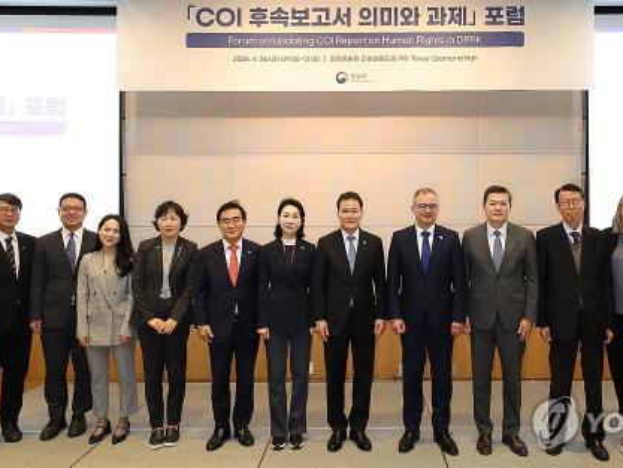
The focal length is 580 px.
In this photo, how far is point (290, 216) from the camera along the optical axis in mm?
3638

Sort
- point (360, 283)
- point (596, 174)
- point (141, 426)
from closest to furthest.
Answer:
point (360, 283), point (141, 426), point (596, 174)

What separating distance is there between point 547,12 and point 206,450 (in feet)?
14.5

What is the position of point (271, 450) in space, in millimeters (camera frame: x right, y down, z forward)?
(-250, 1368, 3672)

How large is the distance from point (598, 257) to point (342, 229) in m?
1.57

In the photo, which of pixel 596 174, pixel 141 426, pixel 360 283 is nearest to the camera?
pixel 360 283

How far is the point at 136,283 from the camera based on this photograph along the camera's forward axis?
3.80 m

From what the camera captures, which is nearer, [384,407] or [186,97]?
[384,407]

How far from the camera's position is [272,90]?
507 centimetres

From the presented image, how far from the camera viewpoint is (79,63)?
5555mm

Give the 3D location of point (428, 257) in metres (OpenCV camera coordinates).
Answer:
(0.73, 0.15, 3.54)

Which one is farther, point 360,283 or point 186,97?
point 186,97

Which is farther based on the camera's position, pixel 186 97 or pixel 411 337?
pixel 186 97

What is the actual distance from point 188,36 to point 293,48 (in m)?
0.92

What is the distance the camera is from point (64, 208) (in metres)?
4.03

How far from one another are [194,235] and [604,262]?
3753mm

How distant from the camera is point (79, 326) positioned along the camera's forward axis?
3.90m

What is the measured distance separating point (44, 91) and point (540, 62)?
4494 millimetres

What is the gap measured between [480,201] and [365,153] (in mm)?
1209

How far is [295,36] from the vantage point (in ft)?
16.7

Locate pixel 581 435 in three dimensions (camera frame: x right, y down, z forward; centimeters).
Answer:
(181, 135, 372)

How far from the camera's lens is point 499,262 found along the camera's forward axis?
3.48 meters

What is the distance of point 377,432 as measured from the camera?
156 inches
